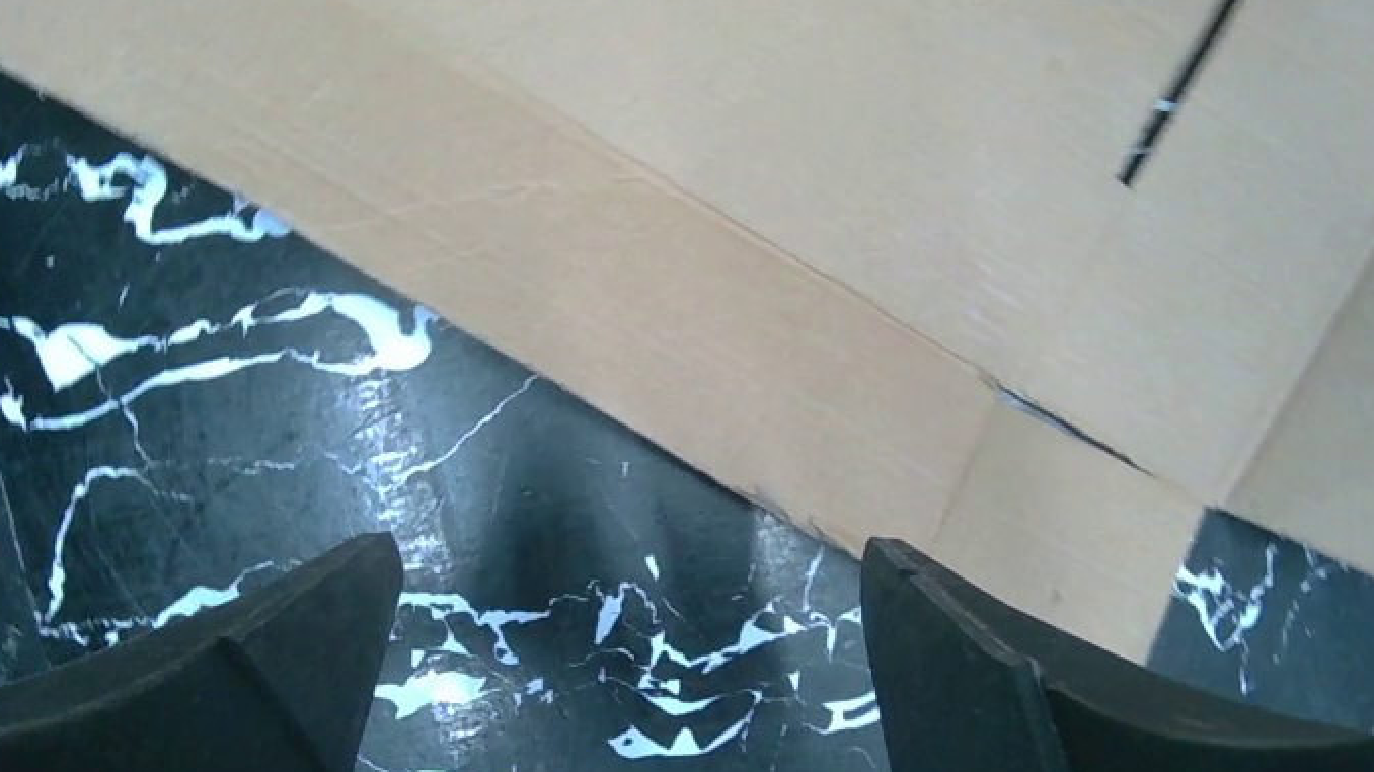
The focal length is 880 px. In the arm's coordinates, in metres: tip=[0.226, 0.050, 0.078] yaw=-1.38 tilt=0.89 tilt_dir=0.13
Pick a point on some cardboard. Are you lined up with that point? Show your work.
Cardboard: pixel (728, 175)
Going straight down, the gripper lands at: (612, 527)
Error right in the image ≈ 0.030 m
Error up in the image ≈ 0.088 m
Image right, in the arm's axes = (cos(yaw), sin(yaw)) = (cos(-1.38), sin(-1.38)) = (0.190, -0.982)
Image up, in the arm's axes = (-sin(yaw), cos(yaw)) = (0.982, 0.190)
Move = error right × image right + error up × image up = 0.030 × (0.190, -0.982) + 0.088 × (0.982, 0.190) = (0.092, -0.013) m
Goal = tip + move = (0.226, 0.050) + (0.092, -0.013) = (0.318, 0.037) m
Length of the move = √(0.092² + (-0.013)²) = 0.093 m
Lined up (within 0.02 m)? 0.093 ≥ 0.02, so no
